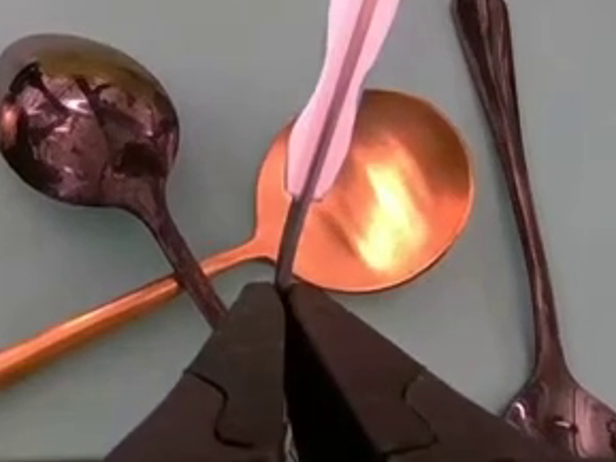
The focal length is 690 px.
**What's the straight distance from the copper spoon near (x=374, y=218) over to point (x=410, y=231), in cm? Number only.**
0.9

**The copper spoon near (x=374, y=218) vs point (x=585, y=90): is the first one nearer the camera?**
yes

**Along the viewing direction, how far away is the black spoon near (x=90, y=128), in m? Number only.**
0.164

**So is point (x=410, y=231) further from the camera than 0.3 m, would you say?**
no

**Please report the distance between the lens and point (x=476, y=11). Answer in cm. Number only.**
21.5

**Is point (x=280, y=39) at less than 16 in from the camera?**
yes

